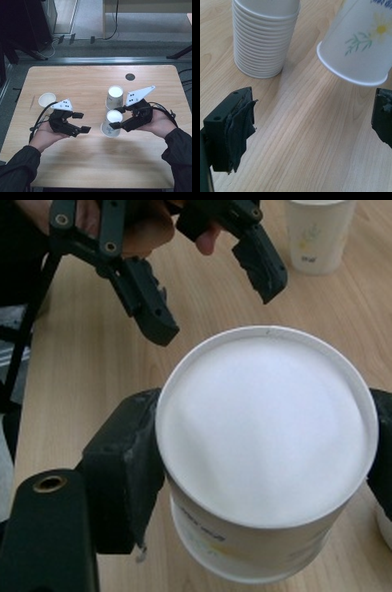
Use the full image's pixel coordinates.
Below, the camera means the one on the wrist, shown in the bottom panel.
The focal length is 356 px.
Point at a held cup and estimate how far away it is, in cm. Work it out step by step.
Location: (267, 445)
Opposite edges: (162, 390), (343, 504)
Size in the image = √((343 - 162)² + (504 - 390)²) = 214 px
Real size ≈ 4.5 cm
Depth = focal length × real size / size in the image = 356 × 4.5 / 214 = 7.5 cm
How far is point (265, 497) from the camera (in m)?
0.070
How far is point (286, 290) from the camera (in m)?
0.365
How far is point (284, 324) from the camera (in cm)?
33.8
